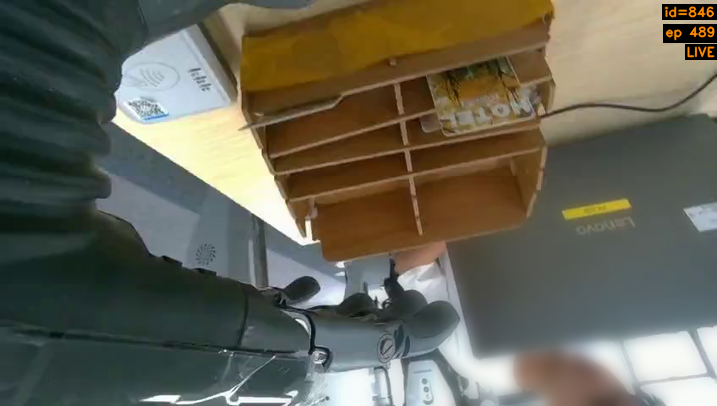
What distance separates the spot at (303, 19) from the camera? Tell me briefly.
25.1 cm, roughly.
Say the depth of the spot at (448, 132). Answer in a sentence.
It's roughly 22.6 cm from the lens.
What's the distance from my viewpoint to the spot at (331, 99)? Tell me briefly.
Depth: 23.2 cm.
